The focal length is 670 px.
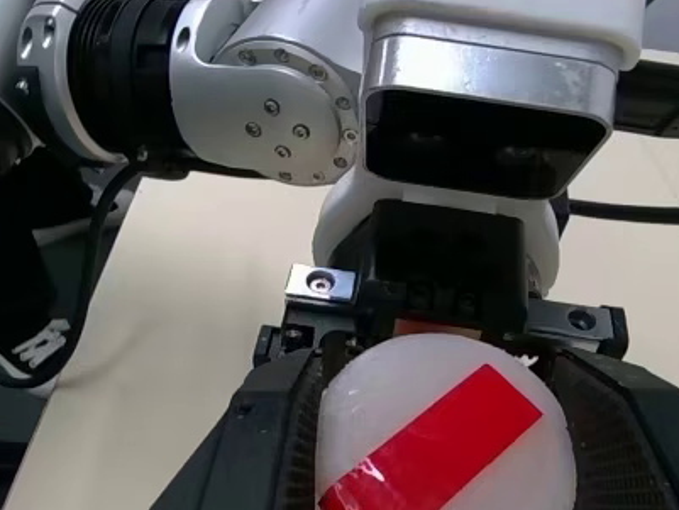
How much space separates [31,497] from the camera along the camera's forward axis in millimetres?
266

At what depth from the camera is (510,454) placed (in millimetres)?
85

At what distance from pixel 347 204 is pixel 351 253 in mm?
12

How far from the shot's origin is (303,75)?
209 millimetres

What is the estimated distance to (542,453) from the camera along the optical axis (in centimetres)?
8.5

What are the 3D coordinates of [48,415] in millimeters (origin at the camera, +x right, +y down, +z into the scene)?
(-128, 71, 295)

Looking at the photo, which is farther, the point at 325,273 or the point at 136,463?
the point at 136,463

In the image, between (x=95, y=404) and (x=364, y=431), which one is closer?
(x=364, y=431)

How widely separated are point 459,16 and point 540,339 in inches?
2.75

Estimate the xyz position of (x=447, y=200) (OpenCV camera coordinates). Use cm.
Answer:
(2.4, -1.2, 14.6)

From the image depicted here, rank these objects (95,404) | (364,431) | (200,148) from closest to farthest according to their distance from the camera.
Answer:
(364,431) → (200,148) → (95,404)

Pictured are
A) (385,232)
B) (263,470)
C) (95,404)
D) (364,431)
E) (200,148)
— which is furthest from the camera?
(95,404)

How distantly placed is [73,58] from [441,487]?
0.21m

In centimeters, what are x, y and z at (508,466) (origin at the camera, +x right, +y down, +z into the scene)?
(2.2, 2.7, 8.4)

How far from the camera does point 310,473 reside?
8.1 centimetres

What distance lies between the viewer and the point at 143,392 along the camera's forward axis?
1.015ft

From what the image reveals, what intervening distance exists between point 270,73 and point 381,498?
156 mm

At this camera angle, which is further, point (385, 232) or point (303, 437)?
point (385, 232)

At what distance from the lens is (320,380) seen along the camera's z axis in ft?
0.32

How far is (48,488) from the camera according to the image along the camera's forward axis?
0.27 metres

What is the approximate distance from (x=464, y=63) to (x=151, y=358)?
0.26 metres

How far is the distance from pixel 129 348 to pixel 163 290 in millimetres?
43

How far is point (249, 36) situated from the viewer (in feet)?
0.69
